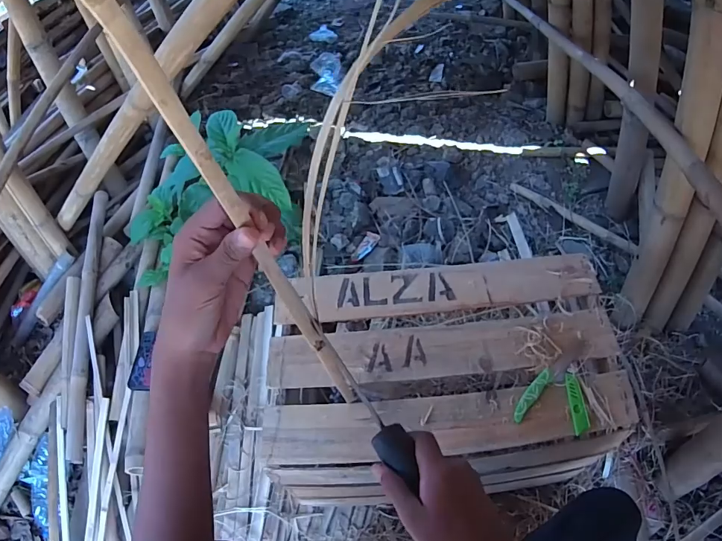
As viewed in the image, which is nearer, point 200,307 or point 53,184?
point 200,307

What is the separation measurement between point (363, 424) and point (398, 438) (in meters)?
0.287

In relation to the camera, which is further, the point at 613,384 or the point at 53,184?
the point at 53,184

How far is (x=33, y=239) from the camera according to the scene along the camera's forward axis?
3.940 feet

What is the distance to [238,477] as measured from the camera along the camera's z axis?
3.146 feet

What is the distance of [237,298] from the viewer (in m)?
0.351

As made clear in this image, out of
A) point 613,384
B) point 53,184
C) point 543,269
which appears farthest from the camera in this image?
point 53,184

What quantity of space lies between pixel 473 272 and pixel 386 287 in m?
0.163

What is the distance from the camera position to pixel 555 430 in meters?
0.616

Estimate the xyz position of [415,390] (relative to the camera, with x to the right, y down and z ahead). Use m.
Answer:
(0.128, 0.271, 1.016)

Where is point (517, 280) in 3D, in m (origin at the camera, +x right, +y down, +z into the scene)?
(0.282, 0.018, 0.789)

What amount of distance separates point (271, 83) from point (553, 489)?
2.090 meters

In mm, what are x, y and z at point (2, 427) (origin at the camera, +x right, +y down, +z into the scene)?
(-987, 458, 937)

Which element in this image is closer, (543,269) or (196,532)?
(196,532)

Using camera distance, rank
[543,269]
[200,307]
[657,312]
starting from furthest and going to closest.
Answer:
[657,312] > [543,269] > [200,307]

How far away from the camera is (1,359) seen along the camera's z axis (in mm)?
1232

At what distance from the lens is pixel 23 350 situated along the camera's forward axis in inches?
48.73

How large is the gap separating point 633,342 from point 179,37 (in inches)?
49.60

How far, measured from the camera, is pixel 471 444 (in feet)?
2.032

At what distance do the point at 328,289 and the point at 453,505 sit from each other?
1.702 ft

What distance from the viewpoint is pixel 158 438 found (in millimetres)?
321

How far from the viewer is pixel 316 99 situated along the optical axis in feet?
6.394

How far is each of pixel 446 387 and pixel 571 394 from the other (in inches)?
15.42
